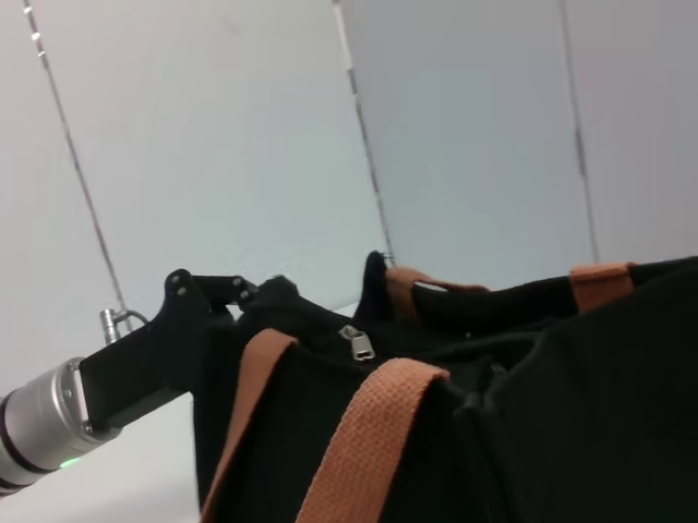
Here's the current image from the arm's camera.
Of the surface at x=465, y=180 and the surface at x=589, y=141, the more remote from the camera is the surface at x=465, y=180.
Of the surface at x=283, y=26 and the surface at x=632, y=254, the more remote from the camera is the surface at x=283, y=26.
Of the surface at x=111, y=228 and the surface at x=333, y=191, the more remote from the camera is the surface at x=333, y=191.
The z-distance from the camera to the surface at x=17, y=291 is 31.6 inches.
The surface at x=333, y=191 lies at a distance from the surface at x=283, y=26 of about 9.5 inches.
